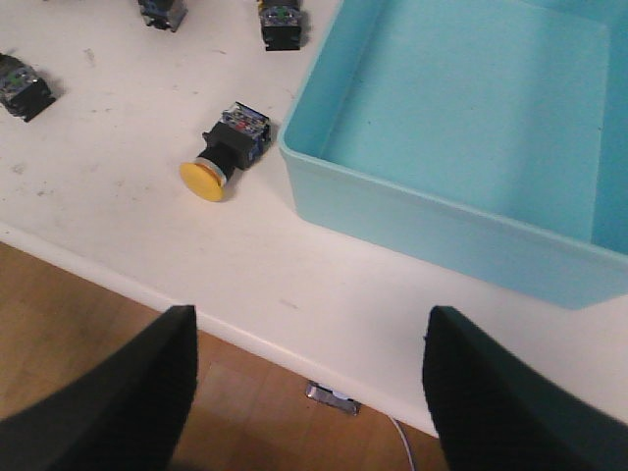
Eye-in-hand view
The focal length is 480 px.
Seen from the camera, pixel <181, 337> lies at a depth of 10.0 cm.
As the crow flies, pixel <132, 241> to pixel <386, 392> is 21.0 cm.
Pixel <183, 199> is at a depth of 37.7 cm.
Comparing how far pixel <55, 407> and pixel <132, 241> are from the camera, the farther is pixel <132, 241>.
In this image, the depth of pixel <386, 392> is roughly 32.2 cm.
